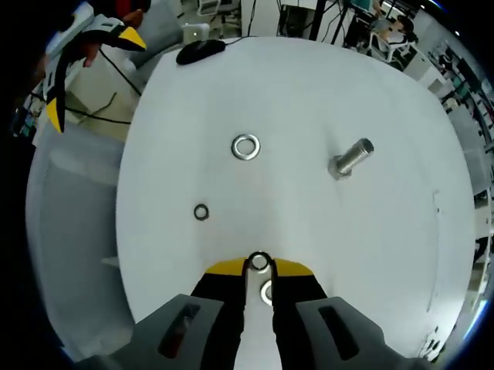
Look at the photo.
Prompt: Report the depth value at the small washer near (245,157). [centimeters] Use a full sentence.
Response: The range from the camera to the small washer near (245,157) is 18.8 cm.

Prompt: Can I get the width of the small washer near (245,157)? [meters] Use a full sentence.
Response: The real width of the small washer near (245,157) is roughly 0.034 m.

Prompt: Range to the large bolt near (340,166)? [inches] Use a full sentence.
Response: The camera is separated from the large bolt near (340,166) by 6.5 in.

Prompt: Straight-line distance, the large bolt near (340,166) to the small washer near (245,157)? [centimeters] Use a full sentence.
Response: The distance from the large bolt near (340,166) to the small washer near (245,157) is 11.0 cm.

